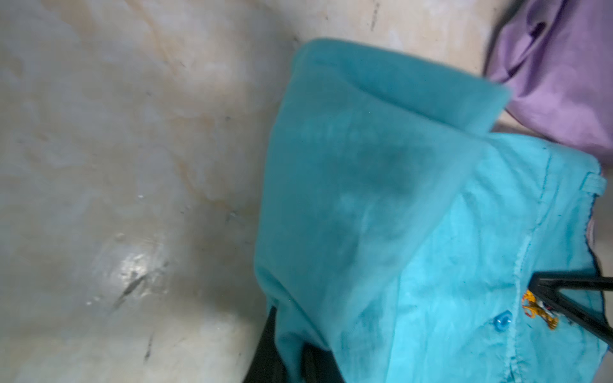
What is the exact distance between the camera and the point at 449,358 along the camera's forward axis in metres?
0.15

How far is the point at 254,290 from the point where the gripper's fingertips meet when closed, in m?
0.03

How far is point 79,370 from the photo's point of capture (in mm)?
93

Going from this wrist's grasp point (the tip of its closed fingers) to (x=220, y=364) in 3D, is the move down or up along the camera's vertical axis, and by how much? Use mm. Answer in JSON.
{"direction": "down", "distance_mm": 36}

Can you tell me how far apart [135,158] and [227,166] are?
0.125 feet

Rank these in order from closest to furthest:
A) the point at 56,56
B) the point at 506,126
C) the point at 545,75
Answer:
the point at 56,56, the point at 545,75, the point at 506,126

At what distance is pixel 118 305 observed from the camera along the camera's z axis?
96 millimetres

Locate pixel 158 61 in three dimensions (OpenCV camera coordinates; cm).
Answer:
(-6.1, -5.4, 9.3)

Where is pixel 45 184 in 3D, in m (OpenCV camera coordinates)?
(-0.100, -0.003, 0.084)

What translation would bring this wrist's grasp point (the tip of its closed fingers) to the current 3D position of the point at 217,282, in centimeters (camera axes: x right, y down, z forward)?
(-4.2, -0.7, 1.5)

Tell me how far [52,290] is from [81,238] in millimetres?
22

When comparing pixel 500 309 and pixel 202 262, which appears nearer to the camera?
pixel 202 262

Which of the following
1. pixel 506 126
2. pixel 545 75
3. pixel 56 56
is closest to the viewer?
pixel 56 56

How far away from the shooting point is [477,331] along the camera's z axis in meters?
0.17

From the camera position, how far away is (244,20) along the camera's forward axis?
0.339 ft

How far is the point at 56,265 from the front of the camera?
8.7 cm

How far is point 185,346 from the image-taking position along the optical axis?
10.7 centimetres

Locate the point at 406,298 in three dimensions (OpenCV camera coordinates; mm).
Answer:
(66, 60, 129)

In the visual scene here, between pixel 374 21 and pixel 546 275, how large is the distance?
0.740 ft

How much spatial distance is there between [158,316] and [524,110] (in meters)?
0.28

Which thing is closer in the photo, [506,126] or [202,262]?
[202,262]

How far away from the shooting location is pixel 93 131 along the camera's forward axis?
8.8cm

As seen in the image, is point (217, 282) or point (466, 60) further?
point (466, 60)

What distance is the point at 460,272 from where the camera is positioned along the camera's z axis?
15.0 cm

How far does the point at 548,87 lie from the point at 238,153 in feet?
0.74

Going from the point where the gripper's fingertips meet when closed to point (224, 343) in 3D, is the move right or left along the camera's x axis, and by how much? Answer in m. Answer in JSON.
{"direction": "left", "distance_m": 0.040}

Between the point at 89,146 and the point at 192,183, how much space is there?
1.59 inches
